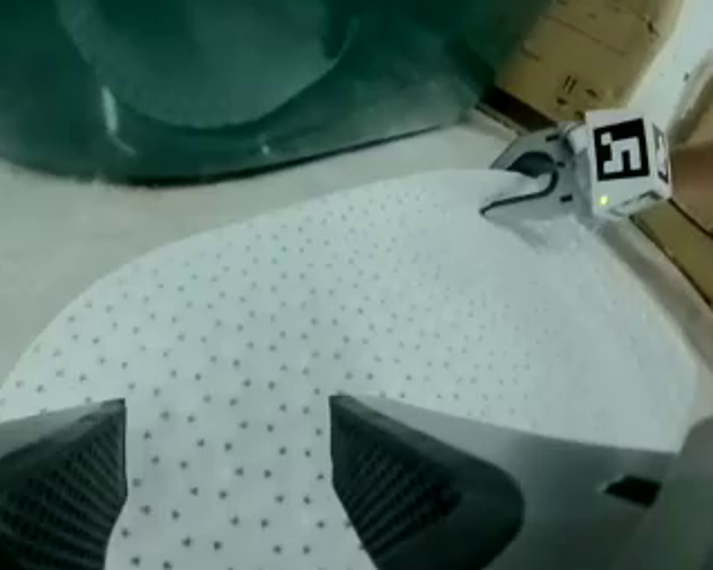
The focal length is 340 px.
Prompt: From the mat seen at (x=369, y=305), how far is the spot at pixel (x=83, y=495)? [cm] Answer in JSON.
Response: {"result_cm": 14.2}

Prompt: Estimate the distance between the camera and the mat seen at (x=369, y=305). [cm] Answer in JSON.
Response: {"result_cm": 17.5}

Prompt: Could you figure out which of the spot at pixel (x=83, y=495) and the spot at pixel (x=492, y=16) is farther away? Answer in JSON.
Response: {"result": "spot at pixel (x=492, y=16)"}

Prompt: Please estimate how far the spot at pixel (x=445, y=126) lies from the spot at pixel (x=238, y=197). [cm] Answer in JSON.
Response: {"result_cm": 50.6}

